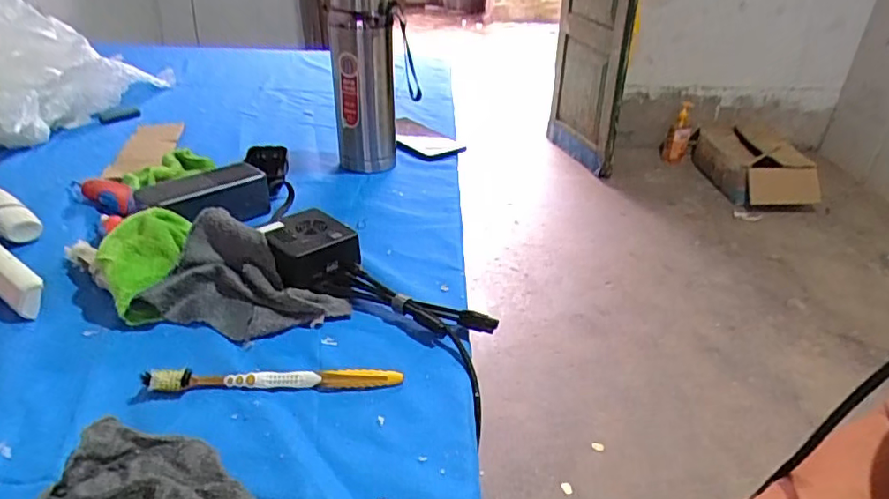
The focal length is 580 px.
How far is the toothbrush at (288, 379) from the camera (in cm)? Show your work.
Opposite edges: (142, 381), (403, 376)
Actual size parallel to the image plane ≈ 19.8 cm
Size in the image = √((403 − 142)² + (381 − 376)²) = 261 px
Depth = focal length × actual size ÷ size in the image = 580 × 19.8 ÷ 261 = 44.0 cm
